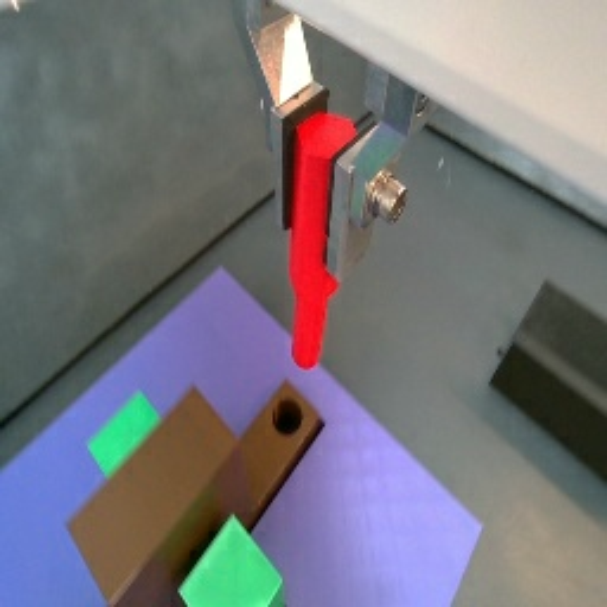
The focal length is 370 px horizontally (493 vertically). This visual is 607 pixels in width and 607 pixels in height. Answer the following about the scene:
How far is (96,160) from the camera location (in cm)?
33.0

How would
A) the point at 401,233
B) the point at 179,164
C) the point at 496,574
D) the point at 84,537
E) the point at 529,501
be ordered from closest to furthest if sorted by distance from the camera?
the point at 84,537, the point at 496,574, the point at 529,501, the point at 179,164, the point at 401,233

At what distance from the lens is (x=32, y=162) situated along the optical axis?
0.304 metres

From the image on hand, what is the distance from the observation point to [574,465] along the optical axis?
28.6 centimetres

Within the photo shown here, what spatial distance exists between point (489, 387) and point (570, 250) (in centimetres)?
18.8

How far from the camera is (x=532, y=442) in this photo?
295 millimetres

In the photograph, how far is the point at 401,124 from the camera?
0.100 metres

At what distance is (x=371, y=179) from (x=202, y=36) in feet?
1.159

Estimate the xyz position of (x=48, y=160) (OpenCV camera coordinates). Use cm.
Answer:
(-20.9, -9.3, 31.0)

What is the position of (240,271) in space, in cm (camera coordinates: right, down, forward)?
(-5.7, -2.7, 38.0)

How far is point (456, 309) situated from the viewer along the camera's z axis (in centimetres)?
36.1

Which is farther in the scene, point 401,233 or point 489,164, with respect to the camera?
point 489,164

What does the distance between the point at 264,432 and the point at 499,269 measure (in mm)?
297

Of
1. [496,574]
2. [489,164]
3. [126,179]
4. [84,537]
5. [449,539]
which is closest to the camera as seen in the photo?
[84,537]

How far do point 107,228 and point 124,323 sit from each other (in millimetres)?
67

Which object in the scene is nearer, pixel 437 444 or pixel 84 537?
pixel 84 537

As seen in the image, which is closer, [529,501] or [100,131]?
[529,501]

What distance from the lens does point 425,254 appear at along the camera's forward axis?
39.7cm

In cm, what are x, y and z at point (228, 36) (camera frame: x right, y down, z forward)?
(-7.4, -22.1, 40.2)

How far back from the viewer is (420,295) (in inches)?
14.55

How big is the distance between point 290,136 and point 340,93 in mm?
407

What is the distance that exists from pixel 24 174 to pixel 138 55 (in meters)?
0.131

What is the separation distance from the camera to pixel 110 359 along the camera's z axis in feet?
1.075
